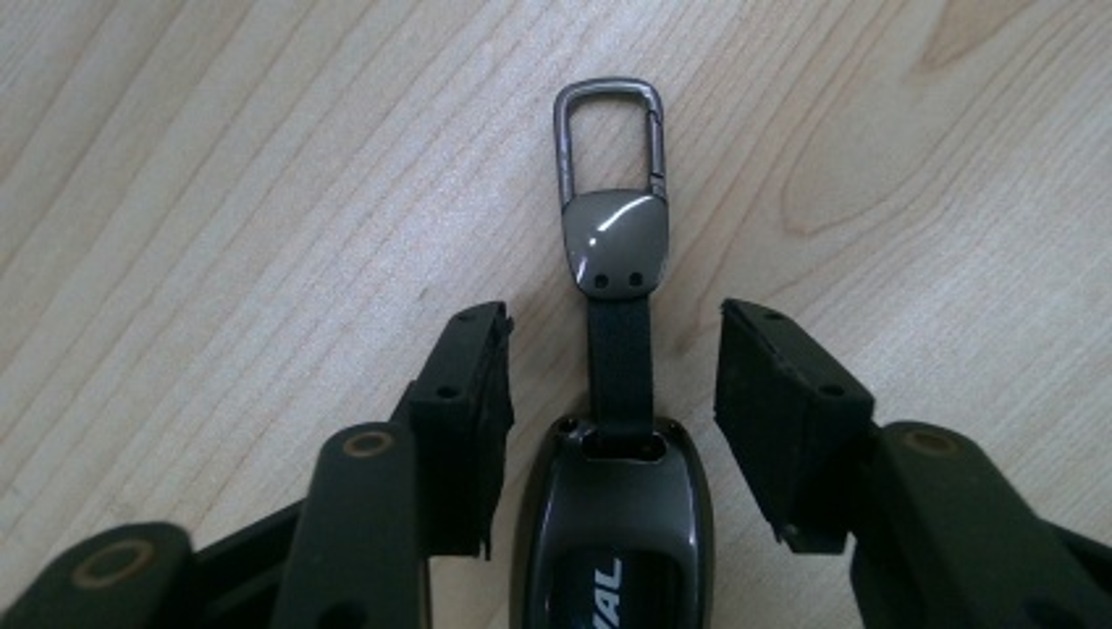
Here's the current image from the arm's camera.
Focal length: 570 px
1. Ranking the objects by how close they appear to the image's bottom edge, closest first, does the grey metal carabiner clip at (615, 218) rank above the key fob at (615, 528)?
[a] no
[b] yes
a
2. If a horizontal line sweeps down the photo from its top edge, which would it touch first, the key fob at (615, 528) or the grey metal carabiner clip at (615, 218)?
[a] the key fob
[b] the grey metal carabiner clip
b
